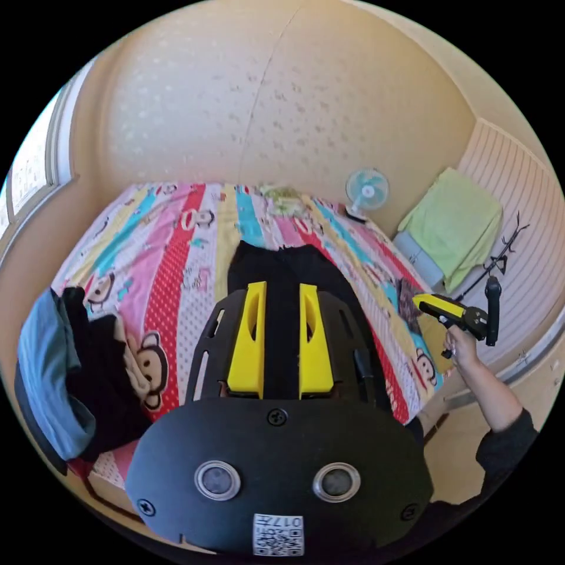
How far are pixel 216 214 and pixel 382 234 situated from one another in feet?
4.607

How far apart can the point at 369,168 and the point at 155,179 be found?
187.7cm

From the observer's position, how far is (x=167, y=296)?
48.5cm

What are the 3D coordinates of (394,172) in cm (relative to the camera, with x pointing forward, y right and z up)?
(129.7, 119.6, 125.8)

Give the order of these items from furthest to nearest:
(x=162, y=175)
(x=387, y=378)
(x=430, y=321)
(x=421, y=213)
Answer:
1. (x=421, y=213)
2. (x=162, y=175)
3. (x=430, y=321)
4. (x=387, y=378)

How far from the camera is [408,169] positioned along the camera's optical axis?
124.8 centimetres

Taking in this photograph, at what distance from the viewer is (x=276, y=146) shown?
1088 mm

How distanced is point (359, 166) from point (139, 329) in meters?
1.980

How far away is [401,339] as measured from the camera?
632mm

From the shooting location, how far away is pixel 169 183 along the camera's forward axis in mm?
1068

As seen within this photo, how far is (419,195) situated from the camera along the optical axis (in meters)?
1.486

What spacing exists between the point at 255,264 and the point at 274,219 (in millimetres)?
473

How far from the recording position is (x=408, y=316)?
727mm

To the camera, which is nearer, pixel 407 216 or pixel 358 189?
pixel 358 189

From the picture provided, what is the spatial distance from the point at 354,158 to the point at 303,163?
1.681 feet

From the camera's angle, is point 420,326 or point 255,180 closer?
point 420,326

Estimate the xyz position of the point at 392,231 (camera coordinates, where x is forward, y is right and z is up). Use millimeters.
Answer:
(1925, 1484, 782)

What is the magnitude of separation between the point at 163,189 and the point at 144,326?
1.194 m

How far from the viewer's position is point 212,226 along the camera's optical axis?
0.797 m

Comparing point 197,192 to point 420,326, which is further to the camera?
point 197,192

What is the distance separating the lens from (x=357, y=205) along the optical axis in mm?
1369

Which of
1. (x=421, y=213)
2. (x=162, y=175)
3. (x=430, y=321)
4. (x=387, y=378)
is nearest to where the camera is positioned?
(x=387, y=378)

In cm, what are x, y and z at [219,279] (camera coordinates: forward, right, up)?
(59.5, -23.9, 3.3)
